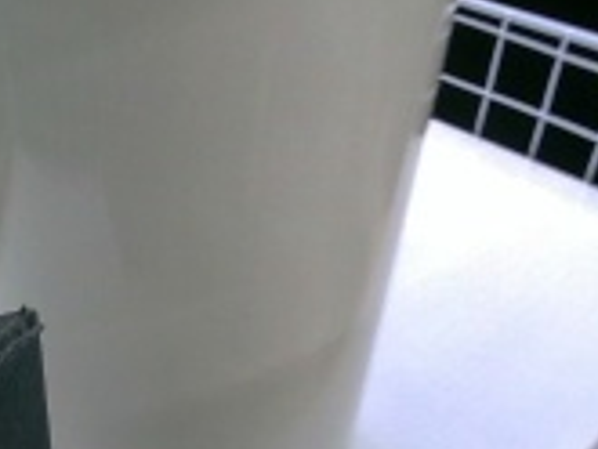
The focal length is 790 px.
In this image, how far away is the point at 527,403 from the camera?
0.20m

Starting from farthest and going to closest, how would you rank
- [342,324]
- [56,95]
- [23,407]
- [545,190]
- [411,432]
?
[545,190] → [411,432] → [342,324] → [56,95] → [23,407]

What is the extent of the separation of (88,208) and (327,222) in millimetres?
35

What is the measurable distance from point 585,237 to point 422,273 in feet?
0.23

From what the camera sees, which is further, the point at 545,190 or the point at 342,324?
the point at 545,190

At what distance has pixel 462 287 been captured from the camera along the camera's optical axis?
24.1 cm

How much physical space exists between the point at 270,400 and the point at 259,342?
13 millimetres

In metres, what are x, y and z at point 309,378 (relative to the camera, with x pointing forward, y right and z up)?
(0.134, 0.002, -0.027)

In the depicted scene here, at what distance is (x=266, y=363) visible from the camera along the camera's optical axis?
0.416 feet

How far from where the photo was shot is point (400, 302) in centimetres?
23.0

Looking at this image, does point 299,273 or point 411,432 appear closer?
point 299,273

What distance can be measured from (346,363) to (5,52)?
0.08 meters

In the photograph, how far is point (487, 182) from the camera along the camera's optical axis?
0.998 ft

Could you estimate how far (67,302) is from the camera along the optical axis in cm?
12.0

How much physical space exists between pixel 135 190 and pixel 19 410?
3.7 centimetres

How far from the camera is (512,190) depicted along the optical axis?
0.30m

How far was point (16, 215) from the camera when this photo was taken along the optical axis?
0.384ft

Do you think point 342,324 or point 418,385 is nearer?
point 342,324

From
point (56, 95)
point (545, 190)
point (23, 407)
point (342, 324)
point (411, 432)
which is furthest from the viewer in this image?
point (545, 190)

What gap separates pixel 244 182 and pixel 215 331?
25 mm

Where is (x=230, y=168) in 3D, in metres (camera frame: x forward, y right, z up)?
(0.108, -0.009, 0.007)

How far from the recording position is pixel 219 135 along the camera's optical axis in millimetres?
105

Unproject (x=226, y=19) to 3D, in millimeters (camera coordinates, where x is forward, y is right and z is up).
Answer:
(99, -9, 25)
